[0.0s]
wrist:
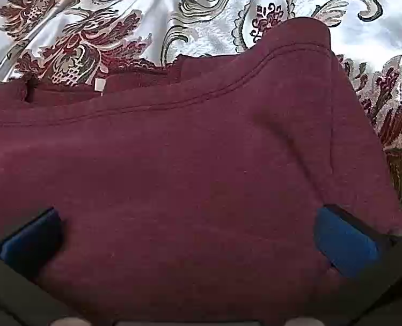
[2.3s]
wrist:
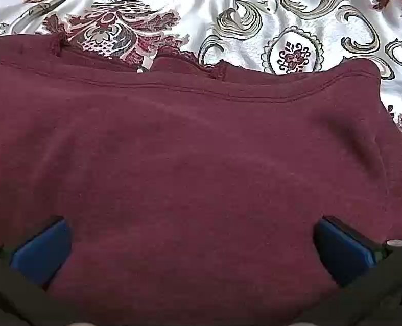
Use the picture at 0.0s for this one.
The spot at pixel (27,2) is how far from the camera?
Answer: approximately 22.1 inches
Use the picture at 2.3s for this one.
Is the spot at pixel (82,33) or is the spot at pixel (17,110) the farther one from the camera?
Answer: the spot at pixel (82,33)
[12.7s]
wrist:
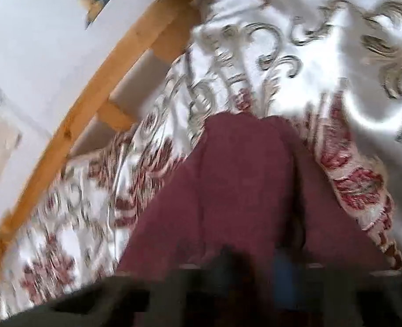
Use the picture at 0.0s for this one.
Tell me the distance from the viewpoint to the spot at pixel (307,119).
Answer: approximately 6.6 inches
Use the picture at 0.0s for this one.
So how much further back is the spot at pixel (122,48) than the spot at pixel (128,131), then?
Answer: approximately 5.0 inches
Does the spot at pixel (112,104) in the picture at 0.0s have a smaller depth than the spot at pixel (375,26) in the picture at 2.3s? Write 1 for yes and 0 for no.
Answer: 1
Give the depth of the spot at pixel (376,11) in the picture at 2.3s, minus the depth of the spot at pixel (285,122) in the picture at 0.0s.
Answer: 7.0 inches
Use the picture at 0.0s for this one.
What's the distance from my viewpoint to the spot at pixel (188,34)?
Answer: approximately 12.8 inches
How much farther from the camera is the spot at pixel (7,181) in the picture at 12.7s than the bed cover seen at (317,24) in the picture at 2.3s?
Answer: 19.5 inches
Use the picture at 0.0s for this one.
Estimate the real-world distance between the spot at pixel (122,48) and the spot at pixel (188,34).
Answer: approximately 2.5 inches
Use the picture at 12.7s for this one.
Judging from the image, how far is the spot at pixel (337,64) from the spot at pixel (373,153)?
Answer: approximately 2.8 inches
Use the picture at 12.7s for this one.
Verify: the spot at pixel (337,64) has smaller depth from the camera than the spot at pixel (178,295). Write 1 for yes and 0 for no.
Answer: 0
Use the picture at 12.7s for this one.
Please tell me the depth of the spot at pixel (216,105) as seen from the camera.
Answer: approximately 15.8 inches
